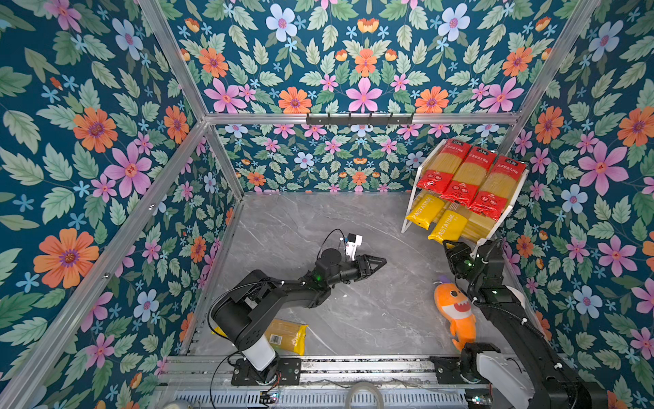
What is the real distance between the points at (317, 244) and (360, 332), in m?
0.384
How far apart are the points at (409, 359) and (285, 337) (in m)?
0.399
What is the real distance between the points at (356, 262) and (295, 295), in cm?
23.0
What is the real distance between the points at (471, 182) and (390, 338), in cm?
56.2
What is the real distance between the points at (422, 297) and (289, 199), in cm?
74.0
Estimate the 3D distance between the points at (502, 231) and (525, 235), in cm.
13.6
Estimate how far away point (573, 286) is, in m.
0.760
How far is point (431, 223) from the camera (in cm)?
91.7
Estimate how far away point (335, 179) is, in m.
1.208
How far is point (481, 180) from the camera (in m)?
0.785
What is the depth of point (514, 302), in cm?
57.6
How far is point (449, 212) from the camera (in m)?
0.926
